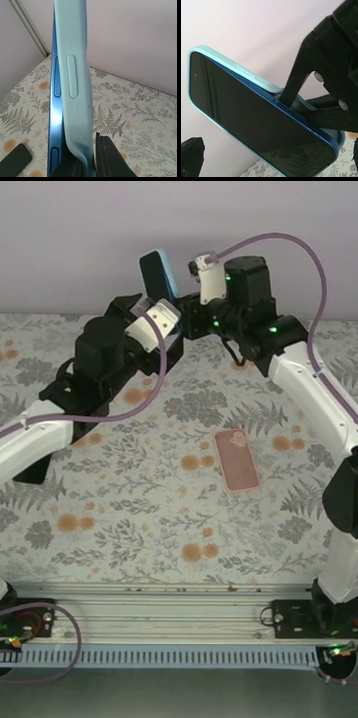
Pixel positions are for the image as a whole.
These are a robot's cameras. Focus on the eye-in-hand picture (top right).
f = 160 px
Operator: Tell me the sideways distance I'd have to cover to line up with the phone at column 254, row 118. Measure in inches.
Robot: Around 0.8 in left.
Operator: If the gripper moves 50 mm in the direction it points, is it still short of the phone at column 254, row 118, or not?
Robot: no
